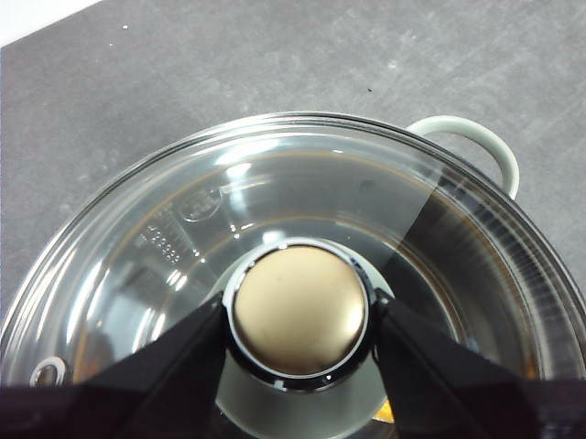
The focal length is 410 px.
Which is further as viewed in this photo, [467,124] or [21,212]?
[21,212]

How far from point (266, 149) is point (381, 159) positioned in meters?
0.06

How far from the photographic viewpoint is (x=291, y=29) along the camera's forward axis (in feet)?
1.46

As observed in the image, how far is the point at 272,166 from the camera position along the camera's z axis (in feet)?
0.71

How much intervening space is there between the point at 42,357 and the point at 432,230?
0.627ft

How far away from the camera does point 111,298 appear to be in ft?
0.65

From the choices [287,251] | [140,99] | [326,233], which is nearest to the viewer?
[287,251]

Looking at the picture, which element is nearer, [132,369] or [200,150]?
[132,369]

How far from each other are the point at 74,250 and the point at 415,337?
15.8 cm

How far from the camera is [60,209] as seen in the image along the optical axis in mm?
360

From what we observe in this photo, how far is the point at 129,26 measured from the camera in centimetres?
45.2

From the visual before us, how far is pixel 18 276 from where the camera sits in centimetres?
33.6

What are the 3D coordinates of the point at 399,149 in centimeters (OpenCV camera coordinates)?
(5.1, -3.6, 21.4)

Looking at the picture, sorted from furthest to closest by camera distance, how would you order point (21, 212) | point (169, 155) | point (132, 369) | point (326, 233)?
point (21, 212)
point (326, 233)
point (169, 155)
point (132, 369)

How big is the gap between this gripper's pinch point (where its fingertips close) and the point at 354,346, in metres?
0.03

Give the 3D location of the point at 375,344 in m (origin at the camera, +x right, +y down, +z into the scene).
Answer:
(0.021, 0.035, 0.116)

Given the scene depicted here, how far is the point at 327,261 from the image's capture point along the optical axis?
4.63 inches

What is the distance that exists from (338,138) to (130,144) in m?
0.25

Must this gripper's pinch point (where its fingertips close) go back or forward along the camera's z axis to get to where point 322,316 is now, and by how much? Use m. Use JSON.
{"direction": "back", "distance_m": 0.022}

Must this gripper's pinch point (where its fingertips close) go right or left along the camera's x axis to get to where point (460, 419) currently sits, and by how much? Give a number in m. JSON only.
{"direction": "right", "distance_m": 0.028}

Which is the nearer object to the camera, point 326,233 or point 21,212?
point 326,233

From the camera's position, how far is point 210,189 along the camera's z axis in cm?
21.4

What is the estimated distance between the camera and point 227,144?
0.693 feet

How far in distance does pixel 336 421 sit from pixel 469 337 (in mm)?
123

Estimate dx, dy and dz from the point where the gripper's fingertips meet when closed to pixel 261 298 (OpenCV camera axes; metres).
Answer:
(-0.010, -0.005, -0.019)

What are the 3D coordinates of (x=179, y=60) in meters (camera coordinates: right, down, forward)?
(-0.124, -0.164, 0.429)

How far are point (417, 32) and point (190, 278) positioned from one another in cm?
36.3
